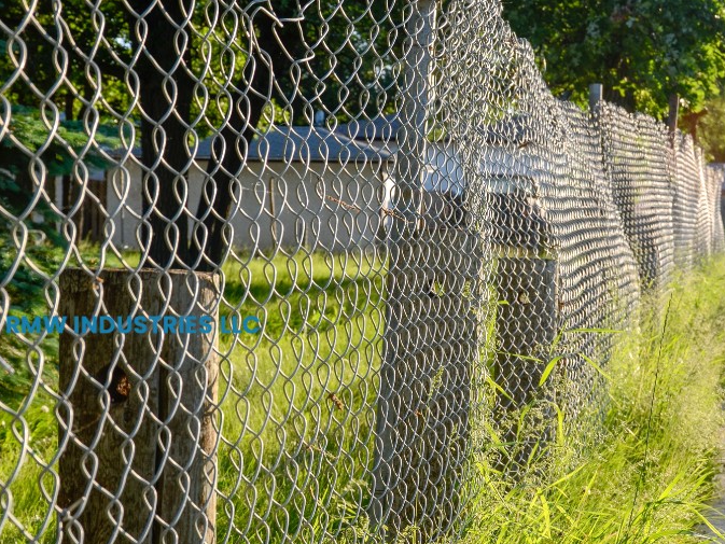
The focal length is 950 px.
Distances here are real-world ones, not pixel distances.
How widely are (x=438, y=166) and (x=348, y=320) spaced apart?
1.07 meters

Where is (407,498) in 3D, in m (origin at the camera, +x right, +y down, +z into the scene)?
(0.16, 0.82, 3.44)

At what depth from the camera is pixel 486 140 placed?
3.94m

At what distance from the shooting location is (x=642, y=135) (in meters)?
9.23

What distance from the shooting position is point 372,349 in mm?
2915

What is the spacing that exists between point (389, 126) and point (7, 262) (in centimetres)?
258

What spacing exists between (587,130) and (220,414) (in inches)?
216

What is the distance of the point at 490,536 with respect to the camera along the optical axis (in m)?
3.39

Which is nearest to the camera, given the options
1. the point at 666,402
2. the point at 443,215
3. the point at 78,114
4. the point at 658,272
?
the point at 443,215

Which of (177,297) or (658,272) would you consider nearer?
(177,297)

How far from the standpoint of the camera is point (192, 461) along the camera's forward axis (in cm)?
192

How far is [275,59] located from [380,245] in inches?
409

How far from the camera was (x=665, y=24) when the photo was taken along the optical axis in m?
17.0

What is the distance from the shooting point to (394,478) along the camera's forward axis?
345cm

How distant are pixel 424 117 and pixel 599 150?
4443 millimetres

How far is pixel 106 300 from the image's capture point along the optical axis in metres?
1.81

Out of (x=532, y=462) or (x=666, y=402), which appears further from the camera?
(x=666, y=402)

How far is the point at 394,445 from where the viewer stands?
125 inches

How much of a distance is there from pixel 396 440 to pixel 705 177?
16.8 meters

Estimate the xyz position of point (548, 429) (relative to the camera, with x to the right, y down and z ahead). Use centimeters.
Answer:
(90, 76, 456)

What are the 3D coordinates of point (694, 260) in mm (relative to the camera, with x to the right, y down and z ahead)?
(5041, -180, 14488)

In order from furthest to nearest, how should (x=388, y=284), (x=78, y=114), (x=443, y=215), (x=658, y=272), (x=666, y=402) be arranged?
(x=78, y=114), (x=658, y=272), (x=666, y=402), (x=443, y=215), (x=388, y=284)
